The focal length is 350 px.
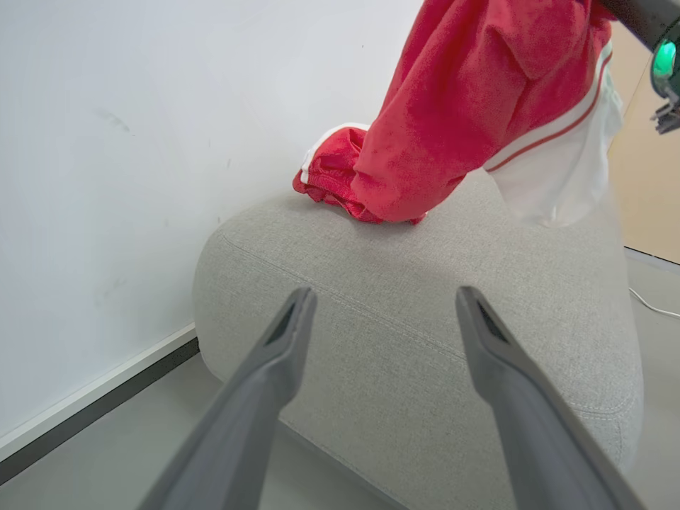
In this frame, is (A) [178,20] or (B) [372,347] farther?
(A) [178,20]

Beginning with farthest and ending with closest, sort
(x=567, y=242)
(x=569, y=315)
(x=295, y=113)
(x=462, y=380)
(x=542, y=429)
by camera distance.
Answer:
(x=295, y=113) → (x=567, y=242) → (x=569, y=315) → (x=462, y=380) → (x=542, y=429)

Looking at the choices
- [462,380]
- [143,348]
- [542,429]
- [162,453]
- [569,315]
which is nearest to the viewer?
[542,429]

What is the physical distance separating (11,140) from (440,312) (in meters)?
0.477

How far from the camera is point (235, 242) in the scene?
45.2 cm

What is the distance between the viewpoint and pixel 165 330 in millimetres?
630

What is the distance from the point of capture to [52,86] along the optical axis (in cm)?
39.1

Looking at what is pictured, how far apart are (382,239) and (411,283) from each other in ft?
0.259

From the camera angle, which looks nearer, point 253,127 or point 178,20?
point 178,20

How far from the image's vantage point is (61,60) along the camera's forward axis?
0.388 m

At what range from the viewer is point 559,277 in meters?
0.387

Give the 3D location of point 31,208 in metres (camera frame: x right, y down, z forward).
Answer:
(-0.347, -0.052, 0.414)

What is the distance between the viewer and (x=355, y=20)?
2.403 ft

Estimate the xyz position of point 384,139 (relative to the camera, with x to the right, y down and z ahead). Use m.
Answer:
(0.042, -0.107, 0.321)

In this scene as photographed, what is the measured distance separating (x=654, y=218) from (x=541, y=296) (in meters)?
1.481

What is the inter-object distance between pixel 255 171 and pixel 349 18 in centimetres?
37.5

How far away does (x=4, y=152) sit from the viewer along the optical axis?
377 mm

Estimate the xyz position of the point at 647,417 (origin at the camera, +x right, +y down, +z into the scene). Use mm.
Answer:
(684, 363, 668)

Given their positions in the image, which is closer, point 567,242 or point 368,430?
point 368,430

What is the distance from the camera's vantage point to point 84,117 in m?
0.424

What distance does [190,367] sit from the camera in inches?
26.61

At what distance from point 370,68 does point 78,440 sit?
92.0 cm

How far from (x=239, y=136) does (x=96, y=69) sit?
0.735 feet
